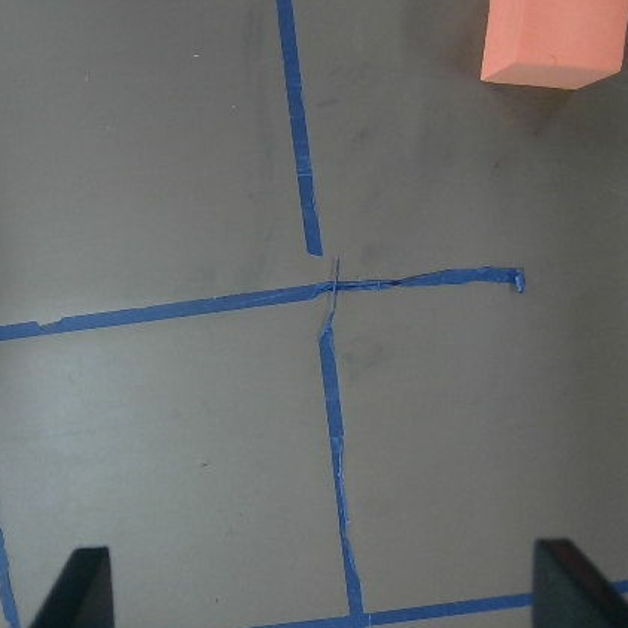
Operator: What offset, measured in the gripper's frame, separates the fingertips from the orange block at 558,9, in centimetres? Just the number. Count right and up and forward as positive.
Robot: (14.7, 20.0, 24.4)
